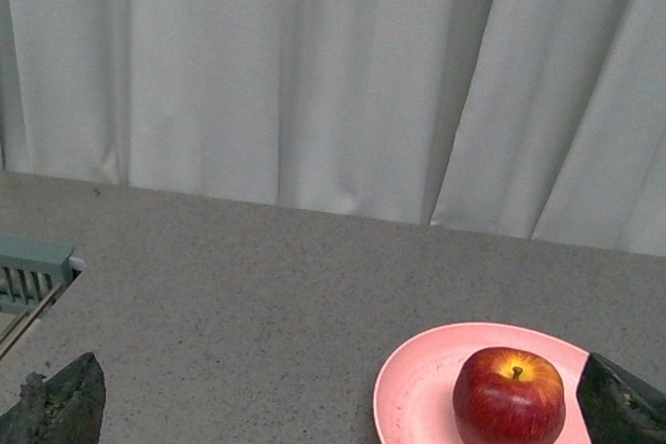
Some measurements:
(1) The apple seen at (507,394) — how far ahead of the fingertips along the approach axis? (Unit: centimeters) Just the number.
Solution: 21.3
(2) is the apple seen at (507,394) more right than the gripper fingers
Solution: Yes.
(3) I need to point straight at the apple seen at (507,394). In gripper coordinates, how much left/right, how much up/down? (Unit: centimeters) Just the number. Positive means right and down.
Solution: [14.3, 20.2]
